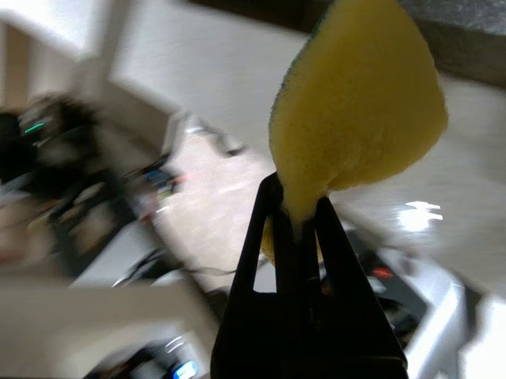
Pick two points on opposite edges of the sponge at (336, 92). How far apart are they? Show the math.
True span ≈ 5.4 cm
Edges: (309, 41), (383, 178)
Apparent span = sqrt((383 - 309)^2 + (178 - 41)^2) = 156 px
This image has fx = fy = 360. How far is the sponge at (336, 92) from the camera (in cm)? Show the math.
Depth = focal length * true span / apparent span = 360 * 5.4 / 156 = 12.5 cm
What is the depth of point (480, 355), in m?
0.977
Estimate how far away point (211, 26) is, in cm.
35.6
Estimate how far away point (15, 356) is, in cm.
21.0
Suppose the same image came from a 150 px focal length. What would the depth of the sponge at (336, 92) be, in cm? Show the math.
Depth = focal length * true span / apparent span = 150 * 5.4 / 156 = 5.2 cm
